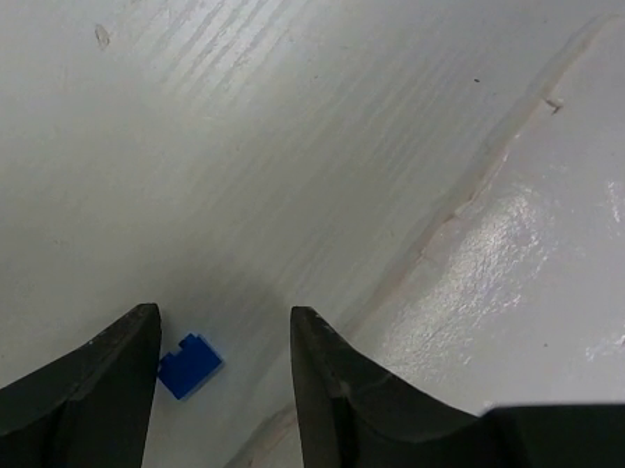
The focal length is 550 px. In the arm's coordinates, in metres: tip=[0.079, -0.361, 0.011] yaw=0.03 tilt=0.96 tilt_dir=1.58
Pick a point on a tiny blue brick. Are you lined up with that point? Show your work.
Tiny blue brick: at (190, 365)
Where the gripper would land if lowered vertically: (232, 317)
Gap right in the image ≈ -0.011 m
Gap up in the image ≈ -0.013 m
Image right, in the arm's axes = (cos(yaw), sin(yaw)) = (cos(0.03), sin(0.03)) = (1.000, 0.030)
Image up, in the arm's axes = (-sin(yaw), cos(yaw)) = (-0.030, 1.000)
Move = gap right × image right + gap up × image up = -0.011 × (1.000, 0.030) + (-0.013) × (-0.030, 1.000) = (-0.011, -0.013) m
New position = tip + move = (0.079, -0.361) + (-0.011, -0.013) = (0.068, -0.374) m
Length of the move = √((-0.011)² + (-0.013)²) = 0.017 m
Lined up (within 0.02 m)? 0.017 < 0.02, so yes
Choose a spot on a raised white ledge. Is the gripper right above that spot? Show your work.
Raised white ledge: at (558, 223)
Where the gripper would land if lowered vertically: (232, 317)
Gap right in the image ≈ 0.096 m
Gap up in the image ≈ 0.026 m
Image right, in the arm's axes = (cos(yaw), sin(yaw)) = (cos(0.03), sin(0.03)) = (1.000, 0.030)
Image up, in the arm's axes = (-sin(yaw), cos(yaw)) = (-0.030, 1.000)
Move = gap right × image right + gap up × image up = 0.096 × (1.000, 0.030) + 0.026 × (-0.030, 1.000) = (0.095, 0.029) m
New position = tip + move = (0.079, -0.361) + (0.095, 0.029) = (0.174, -0.332) m
Length of the move = √(0.095² + 0.029²) = 0.099 m
Lined up (within 0.02 m)? 0.099 ≥ 0.02, so no
